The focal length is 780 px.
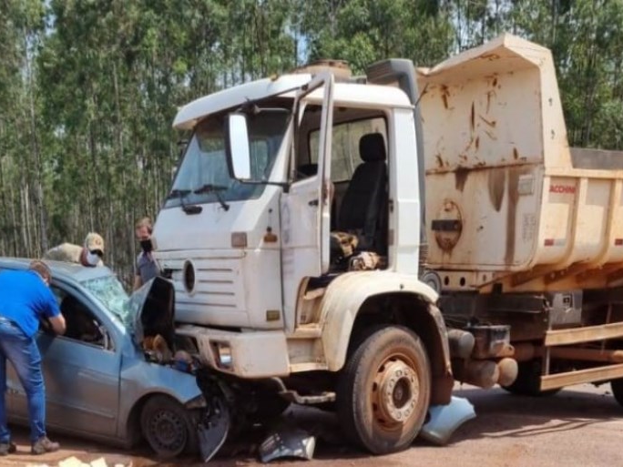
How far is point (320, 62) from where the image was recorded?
629cm

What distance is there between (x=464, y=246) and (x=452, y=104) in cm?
138

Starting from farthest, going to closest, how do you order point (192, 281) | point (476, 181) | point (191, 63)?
point (191, 63)
point (476, 181)
point (192, 281)

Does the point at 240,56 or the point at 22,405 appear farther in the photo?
the point at 240,56

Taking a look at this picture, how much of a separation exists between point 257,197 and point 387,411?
75.2 inches

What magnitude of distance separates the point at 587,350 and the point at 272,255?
12.1ft

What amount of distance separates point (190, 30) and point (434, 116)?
24231mm

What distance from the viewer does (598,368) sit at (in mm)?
7485

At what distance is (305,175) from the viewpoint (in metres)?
5.71

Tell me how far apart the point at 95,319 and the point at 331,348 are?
210cm

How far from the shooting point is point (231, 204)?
5690 mm

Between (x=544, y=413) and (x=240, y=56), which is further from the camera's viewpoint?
(x=240, y=56)

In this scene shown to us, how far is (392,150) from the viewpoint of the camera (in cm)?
613

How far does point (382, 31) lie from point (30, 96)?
17.9m

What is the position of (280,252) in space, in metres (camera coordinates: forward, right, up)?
(5.63, -0.23, -0.14)

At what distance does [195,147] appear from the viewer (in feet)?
20.6

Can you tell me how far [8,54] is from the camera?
3413 centimetres

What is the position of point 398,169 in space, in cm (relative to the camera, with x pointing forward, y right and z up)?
(610, 68, 50)

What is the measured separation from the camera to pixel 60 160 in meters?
38.2

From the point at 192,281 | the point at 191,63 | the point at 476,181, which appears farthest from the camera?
the point at 191,63

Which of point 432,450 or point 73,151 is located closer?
point 432,450

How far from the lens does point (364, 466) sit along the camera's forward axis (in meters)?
5.75

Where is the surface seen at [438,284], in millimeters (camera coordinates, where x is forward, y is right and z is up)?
(6553, 1065, -428)
